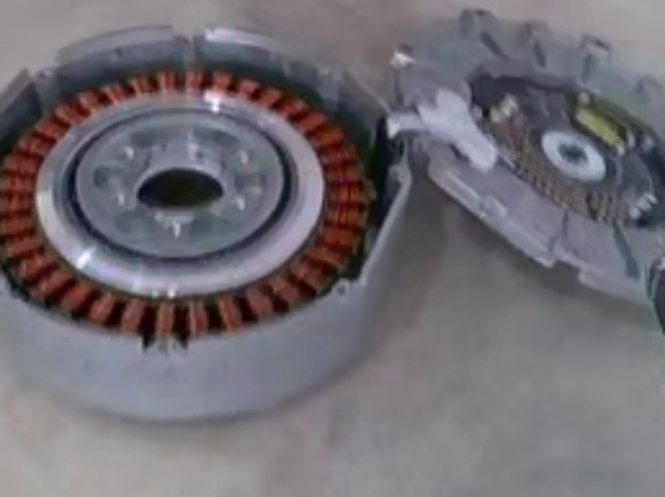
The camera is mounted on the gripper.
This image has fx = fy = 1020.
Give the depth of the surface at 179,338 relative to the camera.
Around 7.3 inches.
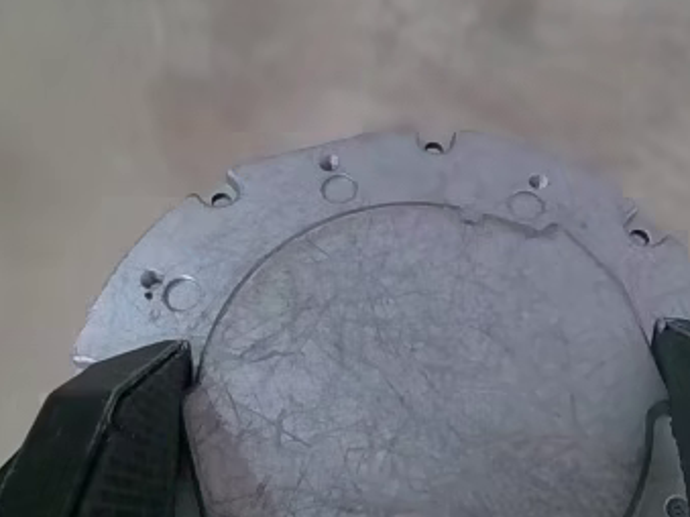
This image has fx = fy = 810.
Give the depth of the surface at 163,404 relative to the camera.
Around 3.5 inches.
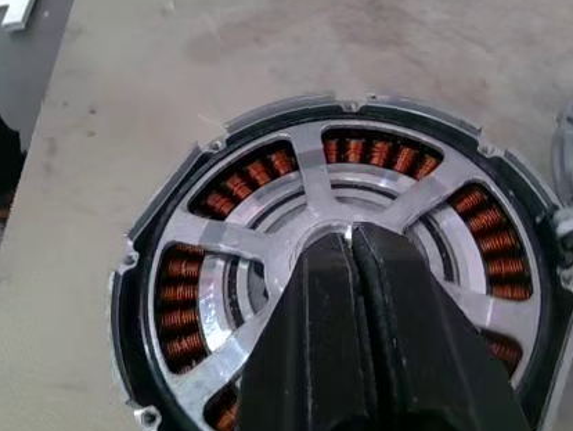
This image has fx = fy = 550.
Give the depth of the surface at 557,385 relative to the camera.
Around 3.7 inches.
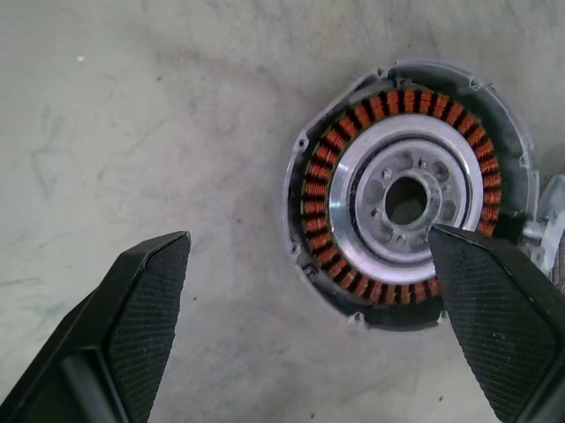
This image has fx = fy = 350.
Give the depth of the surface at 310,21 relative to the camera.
Around 5.3 inches.
